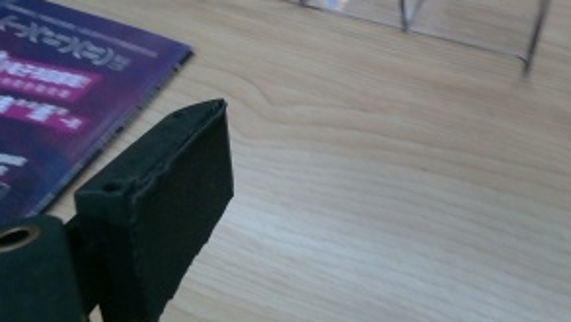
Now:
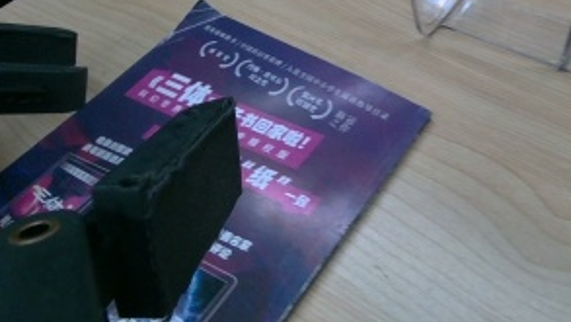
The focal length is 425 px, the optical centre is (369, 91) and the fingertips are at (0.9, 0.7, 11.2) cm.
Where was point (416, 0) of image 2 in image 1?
out of view
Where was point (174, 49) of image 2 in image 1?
out of view
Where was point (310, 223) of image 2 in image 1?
[79, 138]
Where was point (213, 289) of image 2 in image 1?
out of view
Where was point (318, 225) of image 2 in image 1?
[85, 138]
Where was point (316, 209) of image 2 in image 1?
[85, 128]
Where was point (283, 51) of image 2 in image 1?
[76, 17]
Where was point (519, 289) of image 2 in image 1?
[232, 155]
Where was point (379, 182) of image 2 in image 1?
[141, 102]
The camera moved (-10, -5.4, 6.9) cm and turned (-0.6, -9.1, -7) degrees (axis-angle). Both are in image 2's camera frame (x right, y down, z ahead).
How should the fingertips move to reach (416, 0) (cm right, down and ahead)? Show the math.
Match in image 1: out of view, so can't triangulate
Estimated depth: about 23.6 cm
Right of the camera = (x - centre x) * depth / focal length = (416 - 369) * 23.6 / 425 = 2.6 cm
Down from the camera = (y - centre y) * depth / focal length = (0 - 91) * 23.6 / 425 = -5.1 cm
Offset = (right, down, depth) - fingertips = (2.6, -5.1, 23.6) - (0.9, 0.7, 11.2) = (1.7, -5.8, 12.4) cm
Is that point where the fingertips would close? no
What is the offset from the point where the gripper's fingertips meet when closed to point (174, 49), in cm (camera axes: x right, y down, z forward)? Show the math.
Match in image 1: out of view, so can't triangulate
Estimated depth: about 28.2 cm
Right of the camera = (x - centre x) * depth / focal length = (174 - 369) * 28.2 / 425 = -12.9 cm
Down from the camera = (y - centre y) * depth / focal length = (49 - 91) * 28.2 / 425 = -2.8 cm
Offset = (right, down, depth) - fingertips = (-12.9, -2.8, 28.2) - (0.9, 0.7, 11.2) = (-13.8, -3.5, 17.0) cm
Is that point where the fingertips would close? no
